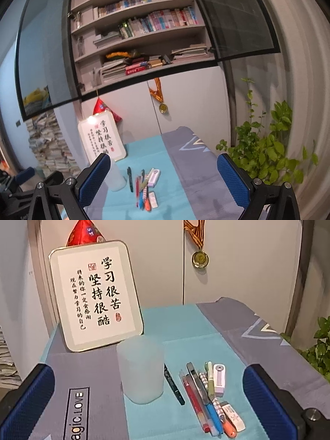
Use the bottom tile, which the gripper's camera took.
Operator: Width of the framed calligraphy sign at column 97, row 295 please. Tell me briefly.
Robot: Approximately 19.3 cm.
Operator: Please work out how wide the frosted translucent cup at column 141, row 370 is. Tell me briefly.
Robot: 7.1 cm, roughly.
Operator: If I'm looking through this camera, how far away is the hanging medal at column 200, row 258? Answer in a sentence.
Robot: It's about 80.0 cm away.
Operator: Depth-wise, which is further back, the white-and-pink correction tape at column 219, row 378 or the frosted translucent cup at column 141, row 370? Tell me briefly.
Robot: The white-and-pink correction tape, I'd say.
